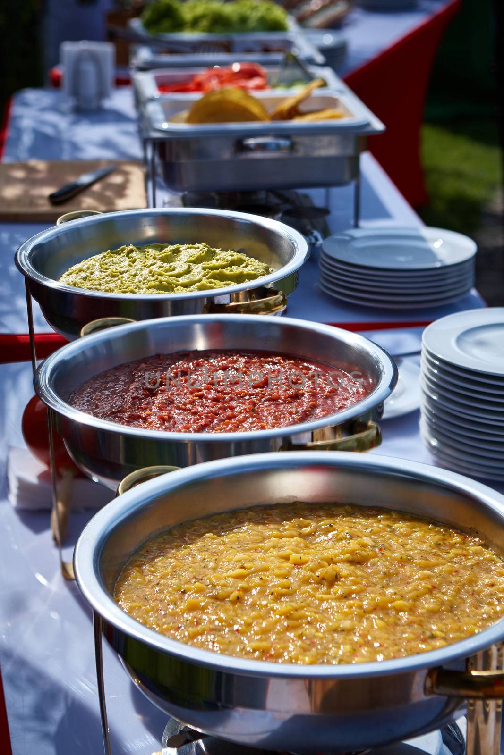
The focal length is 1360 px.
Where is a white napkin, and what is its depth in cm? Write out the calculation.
Position in the image: (41, 486)
Edge pixels: (7, 474), (107, 503)
Apparent span = √((107 - 7)² + (503 - 474)²) = 104 px
Physical span ≈ 12.3 cm
Depth = focal length · physical span / apparent span = 1360 · 12.3 / 104 = 160.8 cm
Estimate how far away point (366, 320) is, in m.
1.94
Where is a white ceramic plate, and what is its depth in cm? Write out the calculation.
Position in the image: (397, 283)
Edge pixels: (321, 272), (472, 285)
Apparent span = √((472 - 321)² + (285 - 272)²) = 152 px
Physical span ≈ 21.8 cm
Depth = focal length · physical span / apparent span = 1360 · 21.8 / 152 = 195.1 cm
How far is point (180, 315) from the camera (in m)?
1.47
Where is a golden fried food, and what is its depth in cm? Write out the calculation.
Position in the image: (226, 108)
Edge pixels: (189, 110), (264, 107)
Apparent span = √((264 - 189)² + (110 - 107)²) = 75 px
Physical span ≈ 12.3 cm
Depth = focal length · physical span / apparent span = 1360 · 12.3 / 75 = 223.0 cm
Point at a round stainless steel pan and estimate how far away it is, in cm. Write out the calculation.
Position in the image: (204, 333)
Edge pixels: (50, 406), (394, 366)
Apparent span = √((394 - 50)² + (406 - 366)²) = 346 px
Physical span ≈ 35.0 cm
Depth = focal length · physical span / apparent span = 1360 · 35.0 / 346 = 137.6 cm
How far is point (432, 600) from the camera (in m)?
1.17
